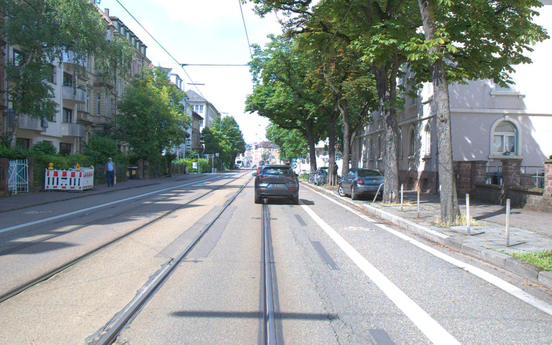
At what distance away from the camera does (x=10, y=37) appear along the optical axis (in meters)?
30.2

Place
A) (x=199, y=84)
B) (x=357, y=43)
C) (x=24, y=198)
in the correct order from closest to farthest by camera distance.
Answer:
(x=357, y=43) → (x=24, y=198) → (x=199, y=84)

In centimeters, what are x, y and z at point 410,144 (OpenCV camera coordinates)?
(836, -167, 3326)

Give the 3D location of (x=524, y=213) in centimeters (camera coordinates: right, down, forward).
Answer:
(762, 120, 1639)

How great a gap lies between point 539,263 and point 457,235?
403cm

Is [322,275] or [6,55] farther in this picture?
[6,55]

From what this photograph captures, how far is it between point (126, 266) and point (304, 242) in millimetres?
3990

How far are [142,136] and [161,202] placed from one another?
101 ft

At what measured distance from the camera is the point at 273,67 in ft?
117

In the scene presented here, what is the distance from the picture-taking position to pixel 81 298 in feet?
20.1

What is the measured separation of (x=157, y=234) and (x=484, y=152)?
19146 mm

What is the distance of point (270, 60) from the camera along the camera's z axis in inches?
1420

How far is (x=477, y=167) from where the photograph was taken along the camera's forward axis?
22.8 meters

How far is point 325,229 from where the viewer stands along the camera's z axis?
13284mm

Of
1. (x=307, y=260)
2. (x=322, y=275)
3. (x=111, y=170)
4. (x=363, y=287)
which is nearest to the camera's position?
(x=363, y=287)

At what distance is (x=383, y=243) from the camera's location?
11.3 m

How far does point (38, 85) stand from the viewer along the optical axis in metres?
28.6

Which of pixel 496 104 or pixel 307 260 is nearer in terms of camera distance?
pixel 307 260

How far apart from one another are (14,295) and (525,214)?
14.2m

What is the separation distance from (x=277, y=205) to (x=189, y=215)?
5409 mm

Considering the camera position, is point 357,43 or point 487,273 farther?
point 357,43

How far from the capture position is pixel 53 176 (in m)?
26.6

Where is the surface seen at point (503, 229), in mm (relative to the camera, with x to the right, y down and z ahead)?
(5334, 1274, 12514)
